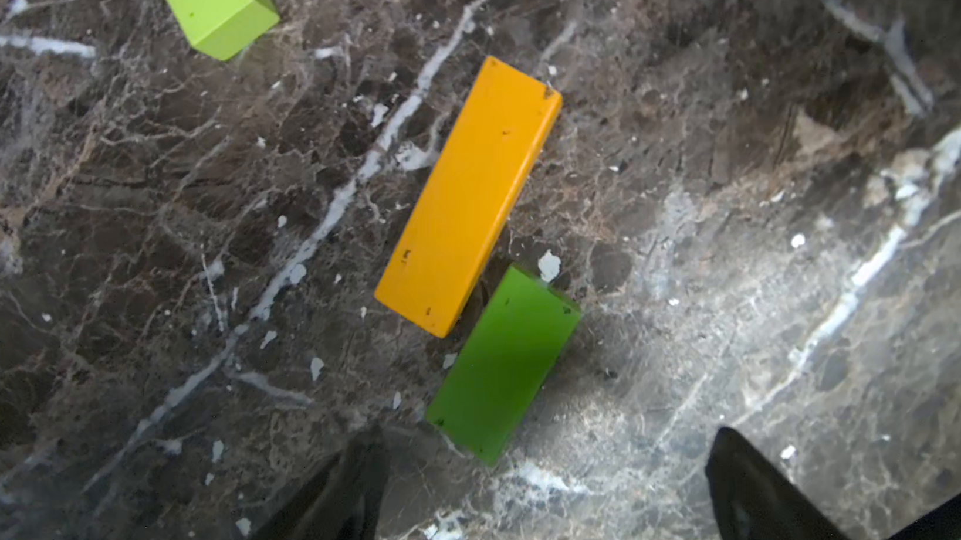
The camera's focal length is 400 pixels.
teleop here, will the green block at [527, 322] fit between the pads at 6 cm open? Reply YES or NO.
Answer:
YES
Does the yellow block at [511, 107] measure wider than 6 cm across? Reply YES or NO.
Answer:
NO
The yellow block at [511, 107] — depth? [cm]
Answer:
13.6
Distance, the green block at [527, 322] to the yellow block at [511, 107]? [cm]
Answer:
6.9
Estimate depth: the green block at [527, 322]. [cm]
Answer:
13.6
